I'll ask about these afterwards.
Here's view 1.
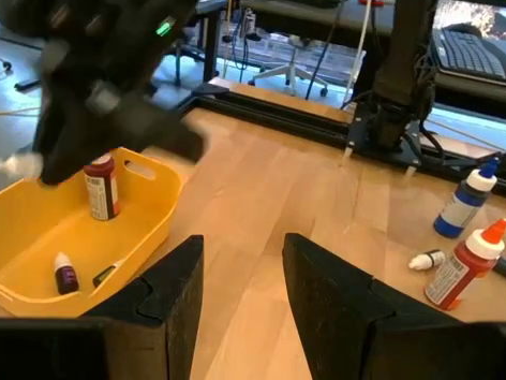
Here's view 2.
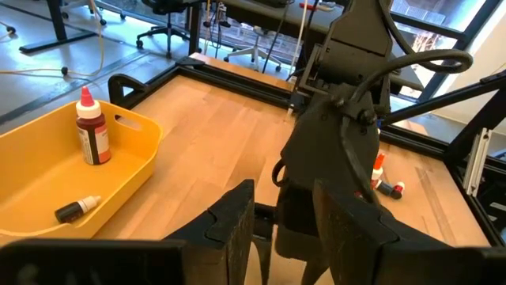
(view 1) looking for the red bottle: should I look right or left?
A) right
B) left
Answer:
A
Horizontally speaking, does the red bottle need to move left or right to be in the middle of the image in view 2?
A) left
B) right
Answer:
B
